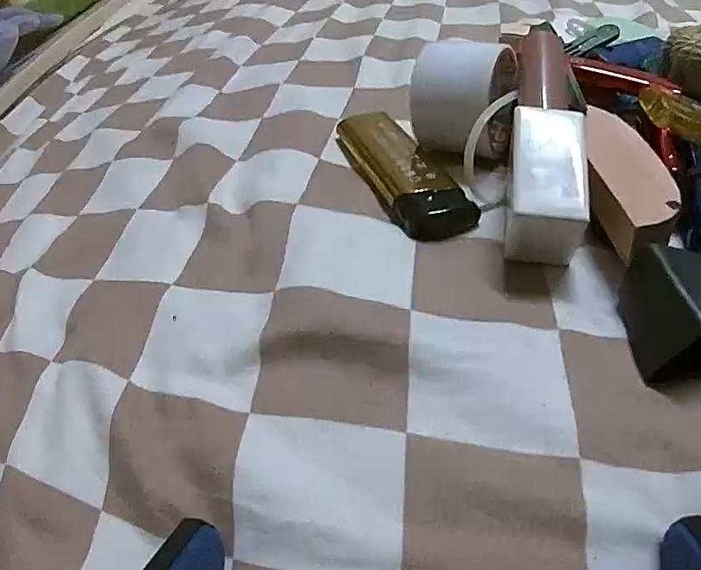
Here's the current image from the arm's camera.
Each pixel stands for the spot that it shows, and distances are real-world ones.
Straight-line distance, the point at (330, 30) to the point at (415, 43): 7.2 centimeters.
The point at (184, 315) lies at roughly 15.3 centimeters from the camera.
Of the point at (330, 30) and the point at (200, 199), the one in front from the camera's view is the point at (200, 199).
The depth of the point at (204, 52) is 34.3 centimeters.
